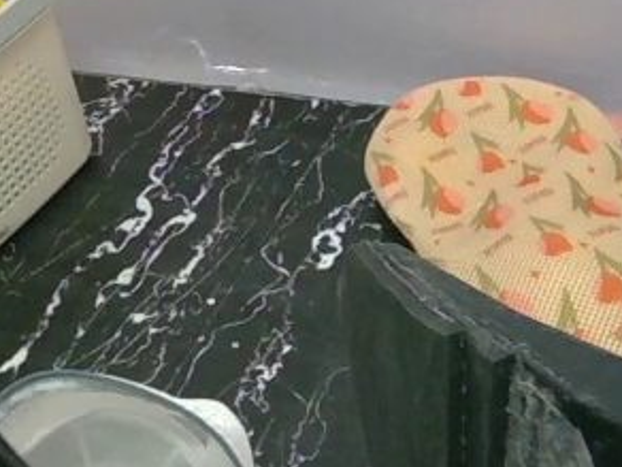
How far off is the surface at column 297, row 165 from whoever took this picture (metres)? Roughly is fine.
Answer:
0.80 m
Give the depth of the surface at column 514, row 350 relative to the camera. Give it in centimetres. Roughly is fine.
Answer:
10 cm
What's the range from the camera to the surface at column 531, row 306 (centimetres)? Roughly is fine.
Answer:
59 cm
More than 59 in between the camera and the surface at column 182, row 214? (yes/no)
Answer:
no
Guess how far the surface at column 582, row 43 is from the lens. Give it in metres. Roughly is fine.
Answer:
0.76 m
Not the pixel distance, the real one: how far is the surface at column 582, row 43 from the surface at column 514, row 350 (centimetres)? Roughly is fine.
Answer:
71 cm
